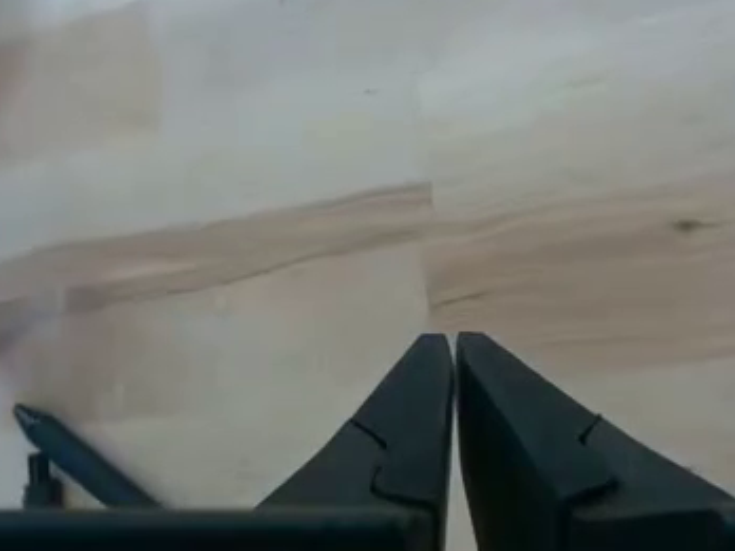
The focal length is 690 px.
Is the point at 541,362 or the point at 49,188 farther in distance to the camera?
the point at 49,188

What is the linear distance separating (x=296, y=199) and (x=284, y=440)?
7.0 centimetres

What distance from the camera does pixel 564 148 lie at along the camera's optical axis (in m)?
0.18

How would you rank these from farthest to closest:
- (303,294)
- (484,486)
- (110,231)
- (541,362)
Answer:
(110,231) → (303,294) → (541,362) → (484,486)

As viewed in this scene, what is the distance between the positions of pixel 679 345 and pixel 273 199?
118 mm

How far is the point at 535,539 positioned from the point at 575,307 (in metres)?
0.11

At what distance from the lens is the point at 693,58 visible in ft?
0.54

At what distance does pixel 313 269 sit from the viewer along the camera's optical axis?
0.20m

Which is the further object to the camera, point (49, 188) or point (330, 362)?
point (49, 188)

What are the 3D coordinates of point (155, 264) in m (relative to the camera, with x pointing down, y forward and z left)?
(-0.003, 0.217, 0.066)

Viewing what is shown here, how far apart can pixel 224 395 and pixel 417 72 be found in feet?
0.36

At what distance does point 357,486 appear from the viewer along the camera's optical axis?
0.06 metres

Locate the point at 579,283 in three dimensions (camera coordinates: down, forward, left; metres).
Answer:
(0.002, 0.174, -0.054)

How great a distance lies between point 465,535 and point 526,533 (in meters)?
0.12

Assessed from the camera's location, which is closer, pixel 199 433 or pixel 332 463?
pixel 332 463

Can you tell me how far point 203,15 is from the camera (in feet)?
0.70

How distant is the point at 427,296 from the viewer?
0.615 ft

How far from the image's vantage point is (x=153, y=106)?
0.22 metres

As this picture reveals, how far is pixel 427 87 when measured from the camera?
0.620 feet

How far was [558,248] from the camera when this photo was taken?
176 mm

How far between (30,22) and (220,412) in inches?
5.88

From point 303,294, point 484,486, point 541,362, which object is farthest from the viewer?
point 303,294

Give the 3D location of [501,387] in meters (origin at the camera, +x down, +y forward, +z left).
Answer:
(0.014, 0.085, -0.017)
